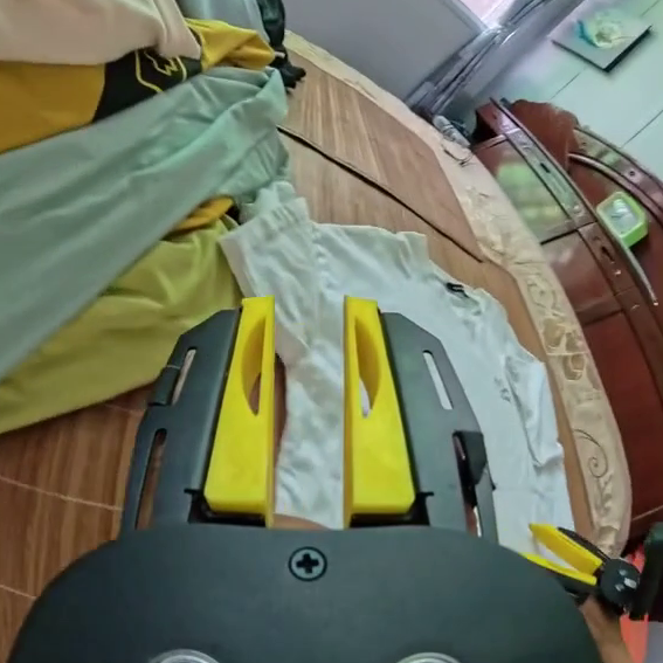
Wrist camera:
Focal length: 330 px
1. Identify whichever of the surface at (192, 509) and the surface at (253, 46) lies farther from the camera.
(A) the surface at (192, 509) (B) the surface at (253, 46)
B
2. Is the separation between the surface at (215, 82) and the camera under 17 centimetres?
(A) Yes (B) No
B
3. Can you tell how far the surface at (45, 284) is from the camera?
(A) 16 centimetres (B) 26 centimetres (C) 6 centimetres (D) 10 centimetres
A
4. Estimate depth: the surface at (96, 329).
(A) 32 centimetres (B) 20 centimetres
B
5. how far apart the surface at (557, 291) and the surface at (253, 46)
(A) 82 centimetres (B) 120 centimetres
B
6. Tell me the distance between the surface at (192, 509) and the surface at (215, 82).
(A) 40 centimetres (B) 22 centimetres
A
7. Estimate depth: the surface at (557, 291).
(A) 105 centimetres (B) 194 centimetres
A
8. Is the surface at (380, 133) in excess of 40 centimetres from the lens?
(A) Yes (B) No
A
